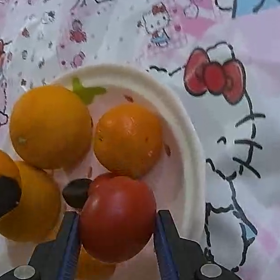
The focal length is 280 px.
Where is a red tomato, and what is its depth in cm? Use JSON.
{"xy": [118, 218], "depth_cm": 10.8}
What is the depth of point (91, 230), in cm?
11.0
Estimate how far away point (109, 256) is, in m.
0.113
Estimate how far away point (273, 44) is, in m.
0.131
